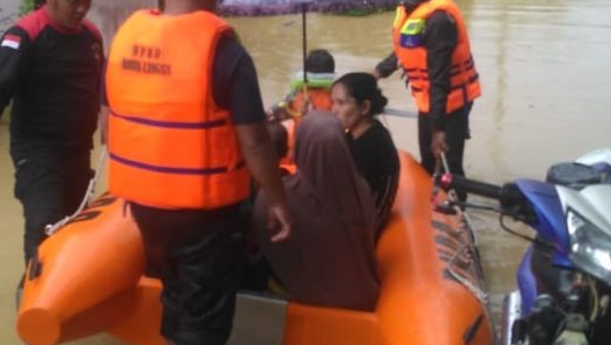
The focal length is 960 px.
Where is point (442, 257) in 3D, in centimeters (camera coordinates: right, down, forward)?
(59, 36, 416)

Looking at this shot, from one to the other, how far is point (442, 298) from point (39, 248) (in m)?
1.63

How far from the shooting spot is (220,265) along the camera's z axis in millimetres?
3362

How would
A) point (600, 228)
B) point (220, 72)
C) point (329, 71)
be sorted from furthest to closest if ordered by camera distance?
point (329, 71) > point (220, 72) > point (600, 228)

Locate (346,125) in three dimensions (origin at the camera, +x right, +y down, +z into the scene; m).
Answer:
(0.18, -0.21, 4.33)

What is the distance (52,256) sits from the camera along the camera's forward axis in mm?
3766

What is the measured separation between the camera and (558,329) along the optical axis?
2740 mm

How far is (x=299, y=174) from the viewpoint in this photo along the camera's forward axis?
3737mm

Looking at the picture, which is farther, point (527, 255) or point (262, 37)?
point (262, 37)

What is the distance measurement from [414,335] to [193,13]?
1425 millimetres

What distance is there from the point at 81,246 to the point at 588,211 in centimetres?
201

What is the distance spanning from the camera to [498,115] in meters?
8.88

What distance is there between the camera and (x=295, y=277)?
3800mm

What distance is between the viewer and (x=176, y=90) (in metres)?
3.11

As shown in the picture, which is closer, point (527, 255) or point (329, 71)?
point (527, 255)

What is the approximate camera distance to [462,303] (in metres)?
3.80

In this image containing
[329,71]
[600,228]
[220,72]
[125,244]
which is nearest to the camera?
[600,228]

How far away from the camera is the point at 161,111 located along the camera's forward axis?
3.14 m

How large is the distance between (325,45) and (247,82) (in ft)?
30.5

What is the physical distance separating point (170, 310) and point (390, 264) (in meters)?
1.03

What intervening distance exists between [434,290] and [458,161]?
1.78 meters

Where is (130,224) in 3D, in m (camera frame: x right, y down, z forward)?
(-0.71, 0.21, 3.86)

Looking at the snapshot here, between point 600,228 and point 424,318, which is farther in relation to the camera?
point 424,318
